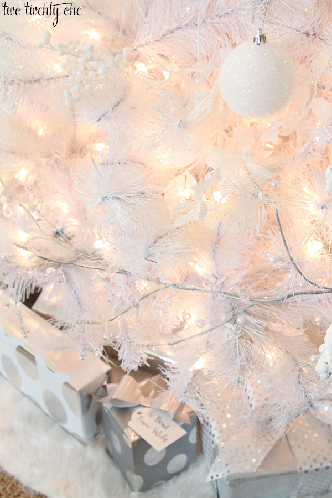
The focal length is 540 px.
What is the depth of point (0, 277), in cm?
89.5
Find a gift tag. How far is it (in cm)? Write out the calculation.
Location: (155, 428)
Edges: (131, 415), (179, 439)
Size in pixels = sqrt((179 - 131)^2 + (439 - 415)^2) = 54 px
Actual size: about 8.7 cm
Distance = focal length * actual size / size in pixels = 540 * 8.7 / 54 = 87.0 cm
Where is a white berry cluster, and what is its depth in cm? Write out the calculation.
Location: (83, 64)
Edges: (37, 46), (120, 72)
Size in pixels = sqrt((120 - 37)^2 + (72 - 46)^2) = 87 px
Actual size: about 11.4 cm
Distance = focal length * actual size / size in pixels = 540 * 11.4 / 87 = 70.8 cm
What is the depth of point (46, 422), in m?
1.060
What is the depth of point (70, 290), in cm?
90.2
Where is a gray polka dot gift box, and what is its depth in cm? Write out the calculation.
Location: (152, 429)
Edges: (126, 375), (167, 479)
Size in pixels = sqrt((167 - 126)^2 + (479 - 375)^2) = 112 px
Actual size: about 18.9 cm
Distance = focal length * actual size / size in pixels = 540 * 18.9 / 112 = 91.1 cm
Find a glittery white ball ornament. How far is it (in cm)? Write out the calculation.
Location: (257, 78)
Edges: (247, 116), (264, 35)
Size in pixels = sqrt((264 - 247)^2 + (116 - 35)^2) = 83 px
Actual size: about 9.3 cm
Distance = focal length * actual size / size in pixels = 540 * 9.3 / 83 = 60.5 cm
